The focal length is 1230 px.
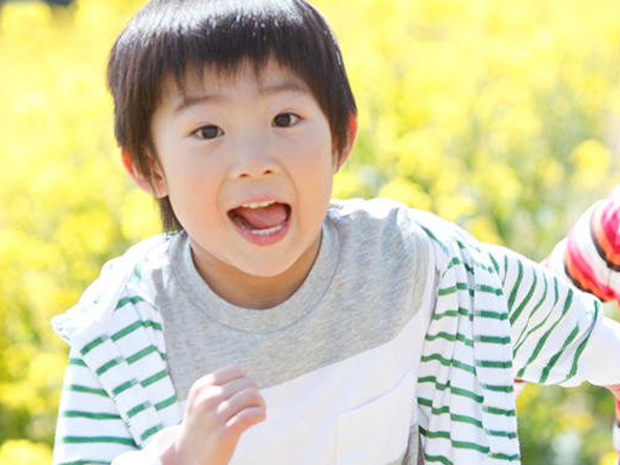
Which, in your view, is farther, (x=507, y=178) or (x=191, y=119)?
(x=507, y=178)

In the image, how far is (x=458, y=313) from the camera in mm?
1610

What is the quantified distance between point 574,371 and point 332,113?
502mm

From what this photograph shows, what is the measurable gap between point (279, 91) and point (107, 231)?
1824mm

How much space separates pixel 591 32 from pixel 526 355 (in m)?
2.88

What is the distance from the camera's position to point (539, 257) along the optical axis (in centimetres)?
350

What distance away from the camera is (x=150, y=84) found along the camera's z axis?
4.95 ft

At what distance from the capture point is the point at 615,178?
13.3 ft

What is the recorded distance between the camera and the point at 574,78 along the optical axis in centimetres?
401

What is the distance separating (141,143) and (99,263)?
1.72m

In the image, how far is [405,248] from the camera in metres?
1.61

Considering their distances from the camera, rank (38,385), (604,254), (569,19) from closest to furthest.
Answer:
1. (604,254)
2. (38,385)
3. (569,19)

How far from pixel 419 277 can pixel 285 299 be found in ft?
0.59

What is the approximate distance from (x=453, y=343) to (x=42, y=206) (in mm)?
2193

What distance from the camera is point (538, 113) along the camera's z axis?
400 centimetres

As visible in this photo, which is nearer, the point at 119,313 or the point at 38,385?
the point at 119,313

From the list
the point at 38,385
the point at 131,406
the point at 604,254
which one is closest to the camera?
the point at 131,406

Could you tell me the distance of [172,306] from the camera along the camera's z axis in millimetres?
1536

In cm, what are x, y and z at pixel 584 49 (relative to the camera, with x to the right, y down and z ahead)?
(95, -64, 424)

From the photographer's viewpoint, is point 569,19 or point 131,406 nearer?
point 131,406

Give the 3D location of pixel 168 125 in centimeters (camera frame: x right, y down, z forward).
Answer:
(-17, -13, 150)

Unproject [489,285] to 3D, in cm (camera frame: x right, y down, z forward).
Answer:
(24, 7, 162)

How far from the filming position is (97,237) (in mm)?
3207
